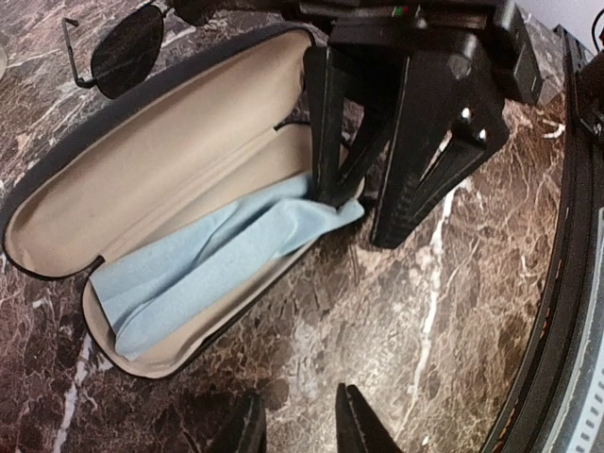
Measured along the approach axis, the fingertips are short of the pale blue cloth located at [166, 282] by 0.045 m.
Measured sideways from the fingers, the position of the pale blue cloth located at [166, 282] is 0.056 m left.
